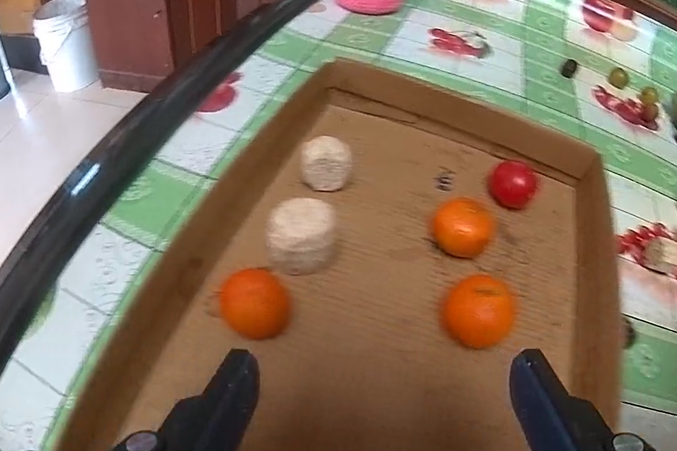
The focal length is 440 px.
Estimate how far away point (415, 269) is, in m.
0.227
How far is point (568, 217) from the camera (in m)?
0.275
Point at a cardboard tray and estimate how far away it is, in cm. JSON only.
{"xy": [595, 249], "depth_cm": 23.5}
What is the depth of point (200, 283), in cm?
20.1
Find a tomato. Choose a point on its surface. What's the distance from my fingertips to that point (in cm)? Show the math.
Where the fingertips would meet: at (381, 354), depth ≈ 13.1 cm
Tomato: at (512, 183), depth ≈ 25.2 cm
Ahead = object depth - fingertip depth = 25.2 - 13.1 = 12.1 cm
Right of the fingertips ≈ 7.8 cm
Down from the fingertips ≈ -6.9 cm
Distance = sqrt(ahead^2 + right^2 + down^2) = sqrt(12.1^2 + 7.8^2 + (-6.9)^2) = 16.0 cm
